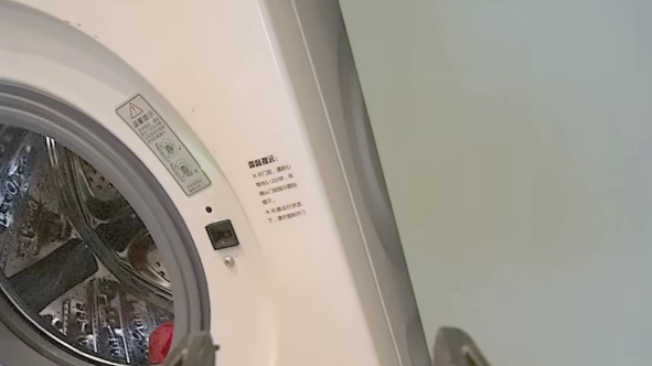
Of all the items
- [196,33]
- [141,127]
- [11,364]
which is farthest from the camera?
[11,364]

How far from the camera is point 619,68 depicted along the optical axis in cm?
32.1

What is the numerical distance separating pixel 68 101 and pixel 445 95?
0.906ft

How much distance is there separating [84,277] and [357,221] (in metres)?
0.510

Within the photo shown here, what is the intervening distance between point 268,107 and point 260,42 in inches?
1.58

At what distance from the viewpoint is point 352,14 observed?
340 mm

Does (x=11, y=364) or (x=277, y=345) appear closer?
(x=277, y=345)

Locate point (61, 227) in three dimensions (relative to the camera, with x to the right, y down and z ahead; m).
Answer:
(-0.375, 0.064, 0.751)

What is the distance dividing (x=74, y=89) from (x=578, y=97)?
34.7 centimetres

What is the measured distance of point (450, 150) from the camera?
0.353 metres

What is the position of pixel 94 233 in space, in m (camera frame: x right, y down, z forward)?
(-0.337, 0.074, 0.772)

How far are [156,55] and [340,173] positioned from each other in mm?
146

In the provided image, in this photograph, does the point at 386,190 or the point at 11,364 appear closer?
the point at 386,190

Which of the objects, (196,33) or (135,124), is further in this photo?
(135,124)

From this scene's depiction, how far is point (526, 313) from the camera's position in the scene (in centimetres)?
37.9

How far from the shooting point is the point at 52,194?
2.437 ft

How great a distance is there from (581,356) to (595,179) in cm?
13.6

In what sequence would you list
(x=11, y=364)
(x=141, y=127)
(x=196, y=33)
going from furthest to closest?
(x=11, y=364) → (x=141, y=127) → (x=196, y=33)

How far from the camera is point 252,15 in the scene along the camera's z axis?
348mm

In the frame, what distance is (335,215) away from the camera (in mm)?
380

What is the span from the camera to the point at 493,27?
0.327m

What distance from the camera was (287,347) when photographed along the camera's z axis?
0.425m

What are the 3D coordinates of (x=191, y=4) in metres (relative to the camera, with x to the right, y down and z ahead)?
(-0.085, -0.110, 0.353)
